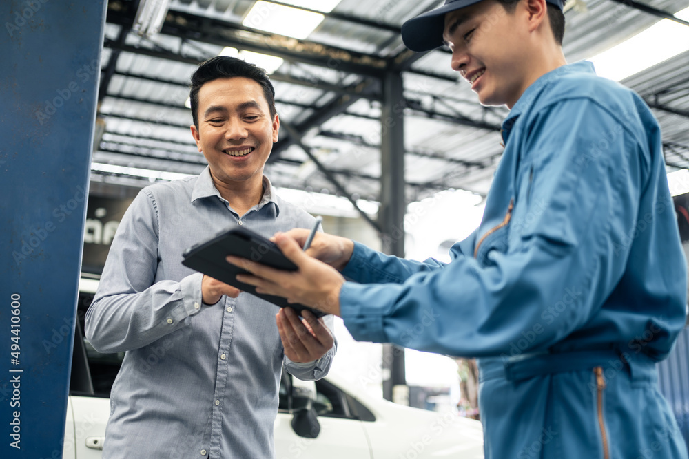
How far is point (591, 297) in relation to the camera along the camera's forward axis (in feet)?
3.04

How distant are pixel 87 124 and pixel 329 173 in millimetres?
7359

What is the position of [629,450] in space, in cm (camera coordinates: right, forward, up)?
(46, 97, -36)

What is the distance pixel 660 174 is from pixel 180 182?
53.4 inches

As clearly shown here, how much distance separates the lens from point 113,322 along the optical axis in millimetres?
1545

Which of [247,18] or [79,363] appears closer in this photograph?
[79,363]

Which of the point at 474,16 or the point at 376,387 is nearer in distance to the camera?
the point at 474,16

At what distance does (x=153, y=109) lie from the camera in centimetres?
1109

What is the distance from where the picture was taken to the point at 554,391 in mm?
1008

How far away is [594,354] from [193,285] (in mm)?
946

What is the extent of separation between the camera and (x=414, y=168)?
14.1 m

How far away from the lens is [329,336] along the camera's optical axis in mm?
1501

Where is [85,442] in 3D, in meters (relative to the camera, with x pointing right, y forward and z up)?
(-1.19, 2.77, -0.98)

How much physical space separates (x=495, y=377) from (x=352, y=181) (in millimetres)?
14222

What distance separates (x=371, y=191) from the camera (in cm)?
1569

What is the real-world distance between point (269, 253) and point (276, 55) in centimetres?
763

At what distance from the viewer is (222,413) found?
165 cm

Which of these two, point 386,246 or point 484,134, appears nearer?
point 386,246

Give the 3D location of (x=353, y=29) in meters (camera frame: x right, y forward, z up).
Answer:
(0.13, 8.14, 2.70)

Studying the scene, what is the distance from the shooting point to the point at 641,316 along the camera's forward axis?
3.37 ft

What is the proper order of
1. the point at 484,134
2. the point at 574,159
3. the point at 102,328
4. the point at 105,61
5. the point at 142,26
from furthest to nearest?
the point at 484,134
the point at 105,61
the point at 142,26
the point at 102,328
the point at 574,159

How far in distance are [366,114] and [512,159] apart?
1027 cm

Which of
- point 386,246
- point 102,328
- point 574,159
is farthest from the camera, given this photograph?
point 386,246
